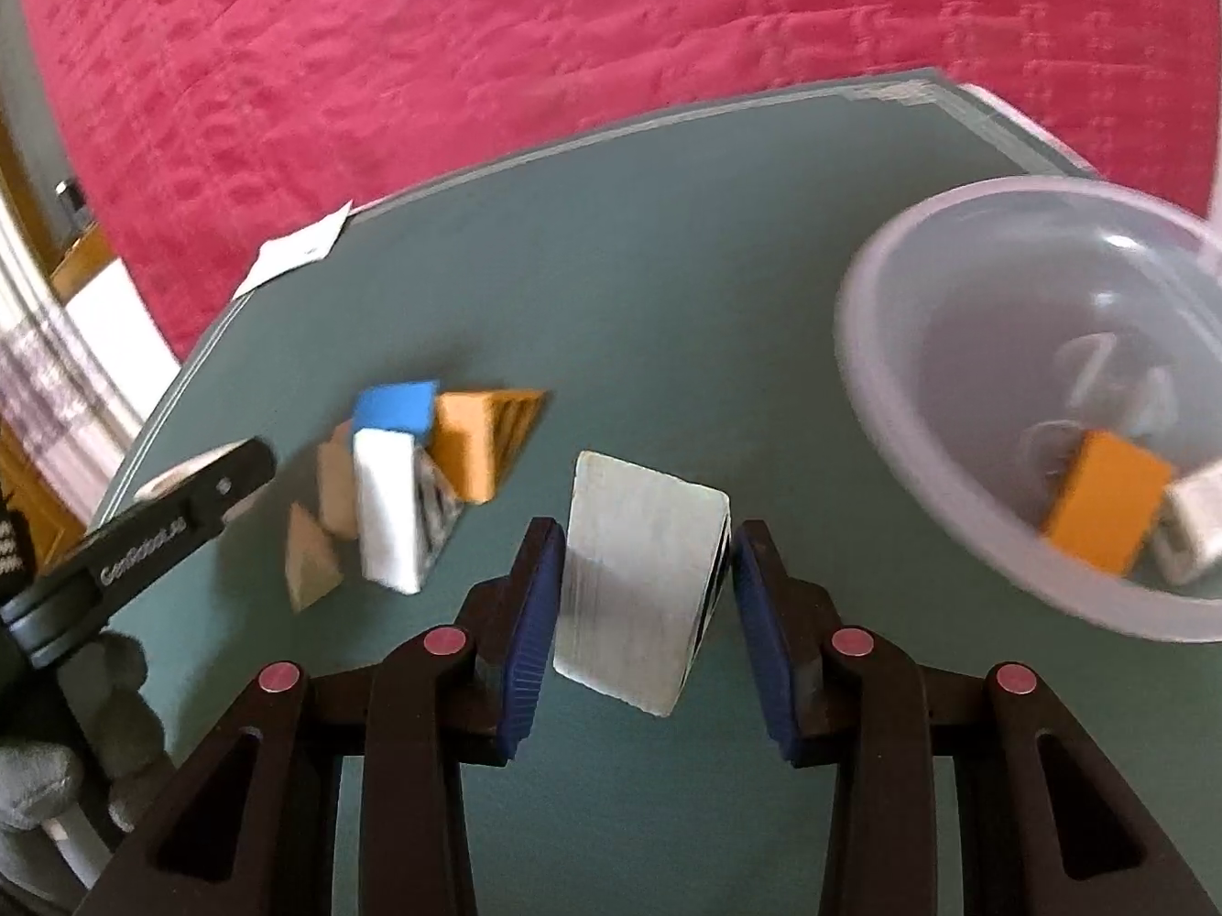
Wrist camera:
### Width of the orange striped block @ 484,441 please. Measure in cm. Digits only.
3.6

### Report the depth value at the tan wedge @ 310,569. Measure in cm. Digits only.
18.5

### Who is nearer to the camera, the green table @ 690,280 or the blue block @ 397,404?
blue block

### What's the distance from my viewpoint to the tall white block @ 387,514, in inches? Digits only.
7.4

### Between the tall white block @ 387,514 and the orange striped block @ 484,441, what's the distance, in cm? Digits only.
4.6

